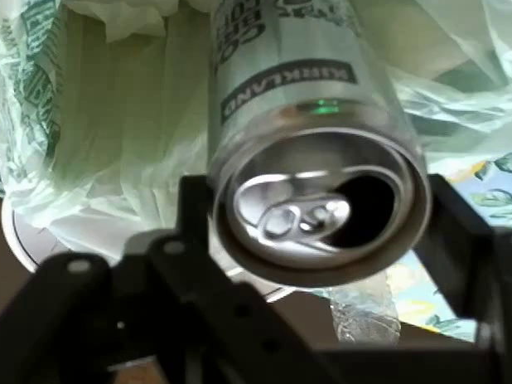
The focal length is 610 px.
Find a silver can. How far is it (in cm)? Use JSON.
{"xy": [322, 191], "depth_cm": 14.9}
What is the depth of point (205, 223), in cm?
13.5
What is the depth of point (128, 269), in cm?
12.3
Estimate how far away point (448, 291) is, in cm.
14.2
